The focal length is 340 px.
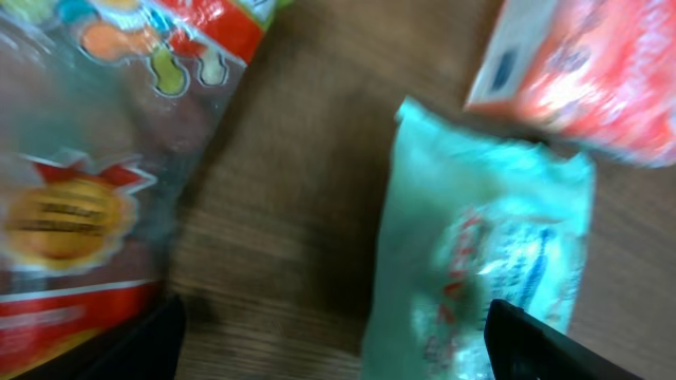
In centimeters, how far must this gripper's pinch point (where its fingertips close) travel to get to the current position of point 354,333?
3.6

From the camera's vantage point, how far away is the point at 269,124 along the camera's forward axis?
10.4 cm

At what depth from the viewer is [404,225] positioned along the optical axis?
0.097 meters

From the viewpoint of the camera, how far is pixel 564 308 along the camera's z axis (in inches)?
4.32

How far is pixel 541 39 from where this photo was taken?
9.6 centimetres

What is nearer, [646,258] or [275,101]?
[275,101]

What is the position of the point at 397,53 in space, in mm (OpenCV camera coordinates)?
(21, -44, 112)

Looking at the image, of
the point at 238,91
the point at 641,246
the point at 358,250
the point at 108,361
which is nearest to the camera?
the point at 108,361

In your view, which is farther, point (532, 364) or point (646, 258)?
point (646, 258)

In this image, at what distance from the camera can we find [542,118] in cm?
9.9

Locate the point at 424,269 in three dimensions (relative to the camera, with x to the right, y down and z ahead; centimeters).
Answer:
(2.5, 2.2, 9.4)

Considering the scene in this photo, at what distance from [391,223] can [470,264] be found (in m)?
0.024

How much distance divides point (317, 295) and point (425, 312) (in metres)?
0.039

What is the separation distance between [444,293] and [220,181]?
0.072m

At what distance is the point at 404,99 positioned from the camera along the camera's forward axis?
0.115 metres

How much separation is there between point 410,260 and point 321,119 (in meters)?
0.051

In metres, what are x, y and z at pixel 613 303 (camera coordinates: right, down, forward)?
(0.134, 0.055, 0.164)

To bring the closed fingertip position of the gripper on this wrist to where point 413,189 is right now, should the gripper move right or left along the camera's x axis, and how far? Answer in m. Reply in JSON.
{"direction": "right", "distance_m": 0.022}

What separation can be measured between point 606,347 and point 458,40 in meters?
0.167

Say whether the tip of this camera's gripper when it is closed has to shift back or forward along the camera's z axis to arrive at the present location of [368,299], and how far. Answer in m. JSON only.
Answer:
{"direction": "forward", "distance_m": 0.029}

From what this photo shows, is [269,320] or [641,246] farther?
[641,246]

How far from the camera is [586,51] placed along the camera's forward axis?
9.5cm

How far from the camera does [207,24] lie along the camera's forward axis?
71mm

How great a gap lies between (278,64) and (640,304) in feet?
0.674

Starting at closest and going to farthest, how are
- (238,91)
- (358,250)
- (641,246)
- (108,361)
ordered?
(108,361)
(238,91)
(358,250)
(641,246)

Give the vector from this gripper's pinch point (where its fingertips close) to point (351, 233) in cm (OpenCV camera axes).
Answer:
(0.6, -1.9, 2.3)

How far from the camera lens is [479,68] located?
120mm
